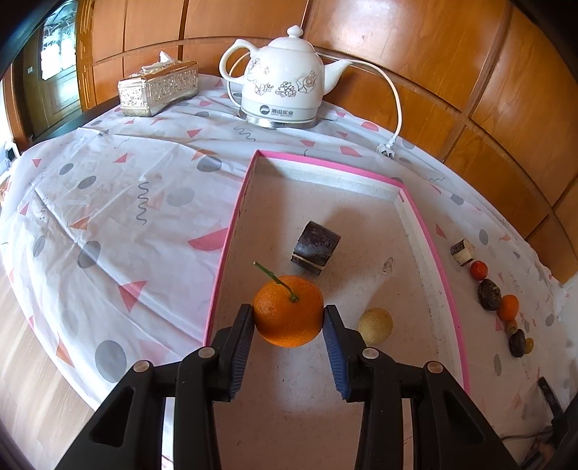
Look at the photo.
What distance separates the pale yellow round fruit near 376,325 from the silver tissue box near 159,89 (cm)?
52.2 centimeters
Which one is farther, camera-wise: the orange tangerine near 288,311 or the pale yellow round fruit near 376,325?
the pale yellow round fruit
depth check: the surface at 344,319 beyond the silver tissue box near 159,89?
no
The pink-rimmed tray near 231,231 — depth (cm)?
15.5 centimeters
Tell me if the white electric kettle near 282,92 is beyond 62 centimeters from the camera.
no
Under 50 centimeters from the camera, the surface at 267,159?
yes
